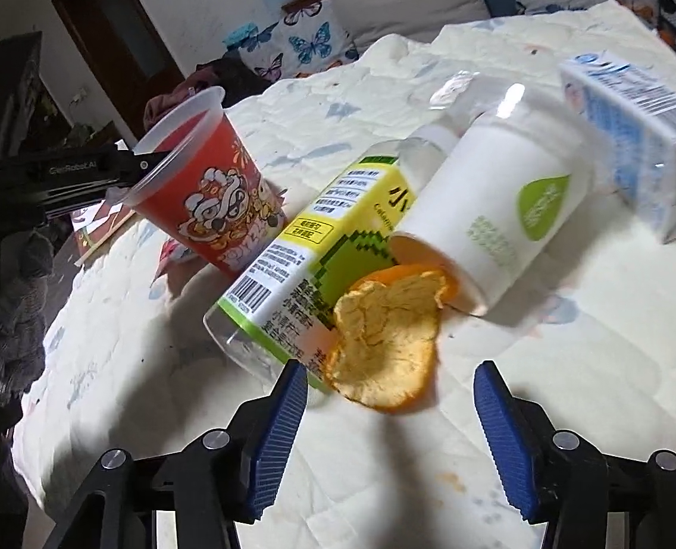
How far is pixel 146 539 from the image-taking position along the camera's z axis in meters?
0.06

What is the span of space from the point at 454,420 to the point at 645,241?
130mm

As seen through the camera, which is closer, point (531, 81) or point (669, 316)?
point (669, 316)

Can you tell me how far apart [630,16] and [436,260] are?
0.48m

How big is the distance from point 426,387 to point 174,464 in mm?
108

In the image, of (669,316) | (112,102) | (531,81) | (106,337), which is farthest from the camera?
(112,102)

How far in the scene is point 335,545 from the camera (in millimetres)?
118

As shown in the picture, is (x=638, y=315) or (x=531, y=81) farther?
(x=531, y=81)

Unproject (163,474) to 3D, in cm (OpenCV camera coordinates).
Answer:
(-4.2, 4.6, 6.9)

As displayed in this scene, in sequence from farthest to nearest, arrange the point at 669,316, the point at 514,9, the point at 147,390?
the point at 514,9, the point at 147,390, the point at 669,316

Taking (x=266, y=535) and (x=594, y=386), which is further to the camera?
(x=266, y=535)

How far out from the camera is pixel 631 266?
5.22 inches

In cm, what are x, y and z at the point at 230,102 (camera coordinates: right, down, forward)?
(-55.8, -84.4, 163.1)

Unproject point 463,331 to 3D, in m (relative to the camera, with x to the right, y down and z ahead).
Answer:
(0.056, 0.026, 0.156)

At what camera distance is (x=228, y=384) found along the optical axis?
199 mm

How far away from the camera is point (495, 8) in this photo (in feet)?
3.59

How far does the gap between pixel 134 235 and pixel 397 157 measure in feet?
1.34

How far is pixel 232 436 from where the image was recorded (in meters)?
0.08

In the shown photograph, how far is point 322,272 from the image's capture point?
149mm

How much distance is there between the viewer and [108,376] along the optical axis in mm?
266

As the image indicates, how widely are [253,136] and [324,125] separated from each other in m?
0.13

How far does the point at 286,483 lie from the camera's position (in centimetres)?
14.5

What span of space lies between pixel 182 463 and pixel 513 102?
178 millimetres
